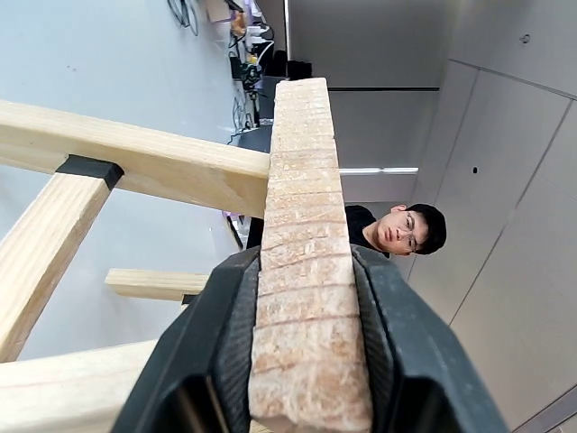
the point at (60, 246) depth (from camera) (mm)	102
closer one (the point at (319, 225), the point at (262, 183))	point at (319, 225)
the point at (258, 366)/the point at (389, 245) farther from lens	point at (389, 245)
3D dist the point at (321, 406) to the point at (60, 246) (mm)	107
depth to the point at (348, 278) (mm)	79
